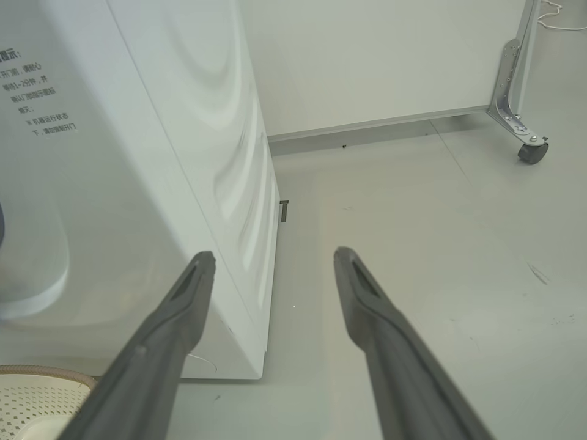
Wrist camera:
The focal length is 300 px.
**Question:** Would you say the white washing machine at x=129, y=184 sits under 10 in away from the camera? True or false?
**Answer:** True.

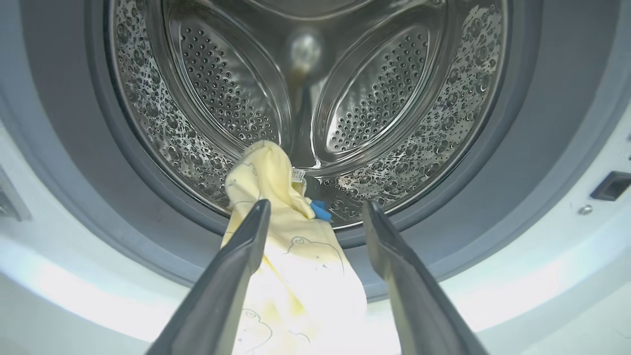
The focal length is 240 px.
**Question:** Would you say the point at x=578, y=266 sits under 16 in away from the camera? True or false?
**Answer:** True.

